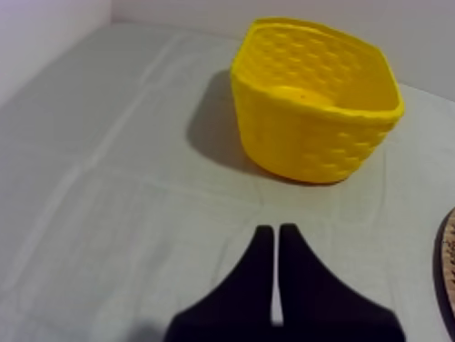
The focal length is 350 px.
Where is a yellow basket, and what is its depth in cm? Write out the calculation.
Position in the image: (312, 129)
Edges: (230, 73), (387, 132)
Size in the image = √((387 − 230)² + (132 − 73)²) = 168 px
True size ≈ 16.5 cm
Depth = focal length × true size / size in the image = 350 × 16.5 / 168 = 34.4 cm
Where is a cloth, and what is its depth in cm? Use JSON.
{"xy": [122, 197], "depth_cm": 32.5}
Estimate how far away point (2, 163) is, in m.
0.32
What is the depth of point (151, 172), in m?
0.36
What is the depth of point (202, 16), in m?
0.63
